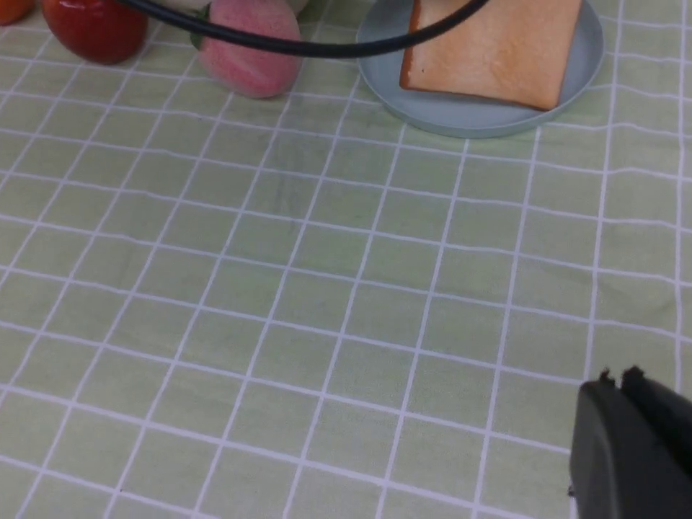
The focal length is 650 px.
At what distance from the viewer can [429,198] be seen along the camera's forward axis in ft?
1.467

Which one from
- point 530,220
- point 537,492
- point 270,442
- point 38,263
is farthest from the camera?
point 38,263

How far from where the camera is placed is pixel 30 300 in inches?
17.52

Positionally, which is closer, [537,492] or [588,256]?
[537,492]

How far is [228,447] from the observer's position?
0.370 meters

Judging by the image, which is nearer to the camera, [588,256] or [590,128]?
[588,256]

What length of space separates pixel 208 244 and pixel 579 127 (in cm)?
27.3

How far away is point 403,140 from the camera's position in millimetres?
479

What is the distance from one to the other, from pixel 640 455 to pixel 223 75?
1.494ft

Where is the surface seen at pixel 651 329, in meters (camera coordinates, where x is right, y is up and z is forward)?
(0.175, -0.040, 0.372)

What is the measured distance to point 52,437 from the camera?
38.8 centimetres

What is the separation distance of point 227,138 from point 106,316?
0.533 feet

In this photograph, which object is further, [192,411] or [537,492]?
[192,411]

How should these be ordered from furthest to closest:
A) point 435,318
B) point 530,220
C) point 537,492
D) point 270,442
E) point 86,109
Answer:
point 86,109 > point 530,220 > point 435,318 > point 270,442 > point 537,492

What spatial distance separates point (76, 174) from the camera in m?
0.503

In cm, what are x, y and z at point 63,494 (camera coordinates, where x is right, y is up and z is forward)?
(-15.7, -13.1, 36.8)

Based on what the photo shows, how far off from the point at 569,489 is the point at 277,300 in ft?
0.664

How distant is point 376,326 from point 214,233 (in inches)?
5.40

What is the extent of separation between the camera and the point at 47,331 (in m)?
0.429

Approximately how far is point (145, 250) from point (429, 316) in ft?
0.662

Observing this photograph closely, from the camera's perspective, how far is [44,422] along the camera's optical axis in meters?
0.394

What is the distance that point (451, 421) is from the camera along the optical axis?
36.0 cm

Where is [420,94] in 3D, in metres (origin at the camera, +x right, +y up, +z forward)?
(0.056, 0.125, 0.495)
